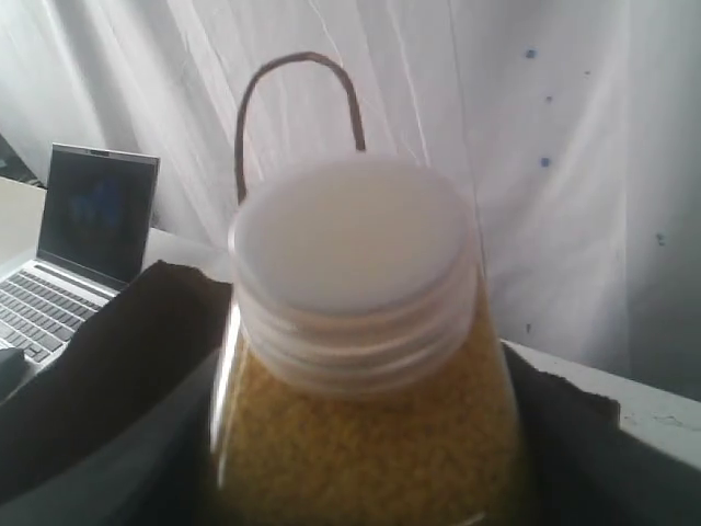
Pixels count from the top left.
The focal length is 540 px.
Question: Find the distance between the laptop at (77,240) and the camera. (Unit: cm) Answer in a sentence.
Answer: The laptop at (77,240) has a depth from the camera of 82.9 centimeters.

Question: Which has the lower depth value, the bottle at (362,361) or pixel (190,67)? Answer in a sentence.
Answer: In the depth comparison of the bottle at (362,361) and pixel (190,67), the closer one is the bottle at (362,361).

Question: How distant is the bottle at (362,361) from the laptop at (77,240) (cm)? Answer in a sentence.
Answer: From the laptop at (77,240) to the bottle at (362,361) it is 86.0 centimeters.

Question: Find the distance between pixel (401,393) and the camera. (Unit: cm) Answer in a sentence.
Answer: In camera coordinates, pixel (401,393) has a depth of 7.8 centimeters.

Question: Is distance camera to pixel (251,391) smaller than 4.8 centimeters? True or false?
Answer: false

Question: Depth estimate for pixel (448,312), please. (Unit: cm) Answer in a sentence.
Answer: Measured from the camera, pixel (448,312) is 8.1 centimeters away.

